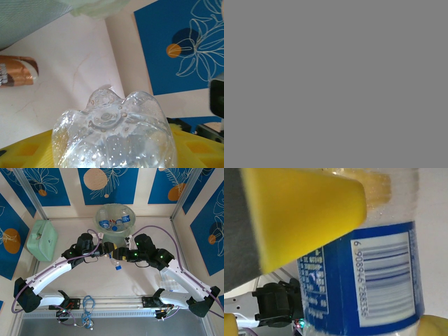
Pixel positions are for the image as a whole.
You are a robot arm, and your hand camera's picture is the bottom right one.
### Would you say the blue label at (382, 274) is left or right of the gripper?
right

